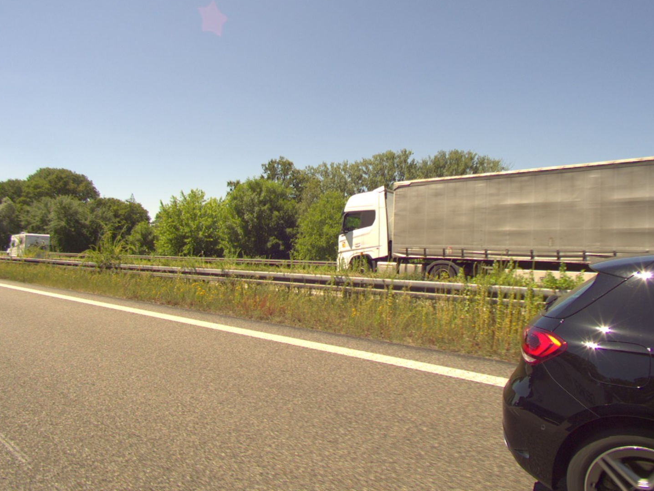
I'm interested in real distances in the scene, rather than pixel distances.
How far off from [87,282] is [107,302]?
4067 millimetres

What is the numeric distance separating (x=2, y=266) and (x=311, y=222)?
24.3m

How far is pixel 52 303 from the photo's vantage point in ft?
37.0

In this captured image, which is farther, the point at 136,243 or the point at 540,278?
the point at 136,243

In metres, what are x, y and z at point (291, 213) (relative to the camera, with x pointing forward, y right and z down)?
(47.04, -3.73, -3.26)

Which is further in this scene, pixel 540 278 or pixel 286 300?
pixel 540 278

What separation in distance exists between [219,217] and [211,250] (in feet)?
21.4

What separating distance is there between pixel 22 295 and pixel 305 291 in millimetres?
9259

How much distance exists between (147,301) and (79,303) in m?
1.62

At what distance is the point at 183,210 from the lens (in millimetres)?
55492

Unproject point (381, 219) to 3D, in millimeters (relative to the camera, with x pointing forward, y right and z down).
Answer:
(18067, 2159, -1016)

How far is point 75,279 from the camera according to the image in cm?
1577

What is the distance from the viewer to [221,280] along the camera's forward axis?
38.1 ft

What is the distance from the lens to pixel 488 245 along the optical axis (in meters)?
15.6

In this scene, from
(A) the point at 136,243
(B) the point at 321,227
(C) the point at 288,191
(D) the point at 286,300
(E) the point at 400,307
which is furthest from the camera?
(A) the point at 136,243

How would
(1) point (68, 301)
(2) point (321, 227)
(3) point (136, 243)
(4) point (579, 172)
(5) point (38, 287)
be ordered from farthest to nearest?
1. (3) point (136, 243)
2. (2) point (321, 227)
3. (5) point (38, 287)
4. (4) point (579, 172)
5. (1) point (68, 301)

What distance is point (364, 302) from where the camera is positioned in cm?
878

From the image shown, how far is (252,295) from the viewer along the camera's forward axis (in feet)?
33.6

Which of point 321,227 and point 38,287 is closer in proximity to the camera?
point 38,287

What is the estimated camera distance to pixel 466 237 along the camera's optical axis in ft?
52.3

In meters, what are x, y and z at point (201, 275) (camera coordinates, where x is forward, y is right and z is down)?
(12.37, -3.46, 0.80)

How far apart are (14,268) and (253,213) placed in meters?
28.1

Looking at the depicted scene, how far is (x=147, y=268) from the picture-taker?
14.0 m
